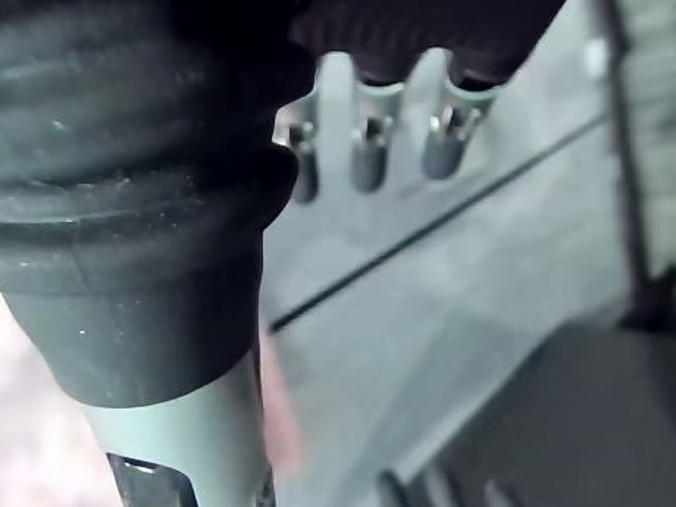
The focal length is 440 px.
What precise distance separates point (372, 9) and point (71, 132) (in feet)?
0.157

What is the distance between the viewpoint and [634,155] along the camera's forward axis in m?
0.663

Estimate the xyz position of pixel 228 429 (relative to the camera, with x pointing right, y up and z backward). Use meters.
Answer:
(-0.020, -0.032, -0.082)

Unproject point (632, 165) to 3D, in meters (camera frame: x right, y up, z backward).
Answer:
(0.445, 0.134, -0.671)

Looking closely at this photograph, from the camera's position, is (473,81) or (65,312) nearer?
(65,312)

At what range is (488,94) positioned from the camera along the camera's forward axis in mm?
137

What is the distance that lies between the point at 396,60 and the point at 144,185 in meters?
0.060

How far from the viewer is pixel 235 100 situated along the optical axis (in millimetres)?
53

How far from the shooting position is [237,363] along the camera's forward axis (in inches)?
3.07

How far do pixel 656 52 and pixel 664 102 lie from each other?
0.224 feet

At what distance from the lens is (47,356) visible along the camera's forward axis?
7.0 cm

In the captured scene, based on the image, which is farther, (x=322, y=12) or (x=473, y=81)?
(x=473, y=81)

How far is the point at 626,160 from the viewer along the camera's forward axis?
2.219 ft

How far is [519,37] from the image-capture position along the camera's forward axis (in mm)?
85

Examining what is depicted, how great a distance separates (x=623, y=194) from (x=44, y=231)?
0.805m

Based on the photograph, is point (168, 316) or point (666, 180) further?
point (666, 180)

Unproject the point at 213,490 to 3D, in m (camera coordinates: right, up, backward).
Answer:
(-0.024, -0.045, -0.086)

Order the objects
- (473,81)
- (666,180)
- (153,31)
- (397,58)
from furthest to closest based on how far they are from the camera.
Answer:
(666,180) → (473,81) → (397,58) → (153,31)

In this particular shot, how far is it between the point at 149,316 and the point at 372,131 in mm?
118

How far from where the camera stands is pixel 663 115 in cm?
60.9

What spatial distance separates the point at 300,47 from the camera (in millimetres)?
60

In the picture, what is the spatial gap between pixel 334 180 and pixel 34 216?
1.133 feet

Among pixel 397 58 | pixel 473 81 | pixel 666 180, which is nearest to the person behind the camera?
pixel 397 58
